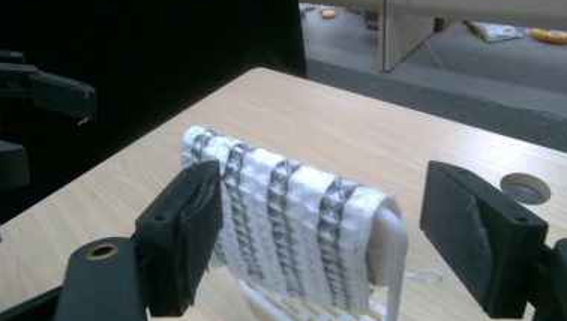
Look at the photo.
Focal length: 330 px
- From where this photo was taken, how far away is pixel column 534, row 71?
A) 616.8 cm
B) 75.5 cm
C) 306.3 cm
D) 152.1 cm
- D)
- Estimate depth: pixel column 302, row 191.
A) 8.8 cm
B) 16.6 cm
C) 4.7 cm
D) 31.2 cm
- B)
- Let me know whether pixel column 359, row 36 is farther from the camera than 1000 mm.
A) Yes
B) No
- A)
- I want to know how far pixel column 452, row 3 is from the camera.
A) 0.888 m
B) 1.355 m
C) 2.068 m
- B)
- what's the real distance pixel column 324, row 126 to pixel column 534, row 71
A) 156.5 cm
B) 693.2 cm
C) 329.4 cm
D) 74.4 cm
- A)
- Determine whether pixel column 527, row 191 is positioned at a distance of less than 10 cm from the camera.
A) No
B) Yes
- A)
